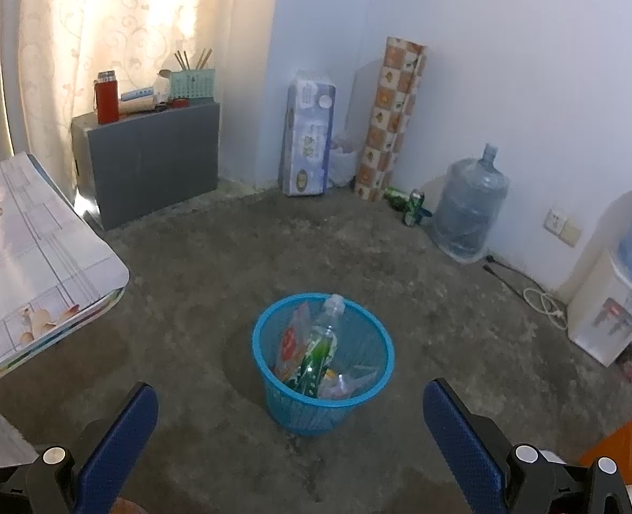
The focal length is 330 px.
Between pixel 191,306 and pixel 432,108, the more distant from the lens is pixel 432,108.
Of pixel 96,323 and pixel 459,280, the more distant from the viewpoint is pixel 459,280.
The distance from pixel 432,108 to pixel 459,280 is 77.0 cm.
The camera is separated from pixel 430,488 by 54.3 cm.
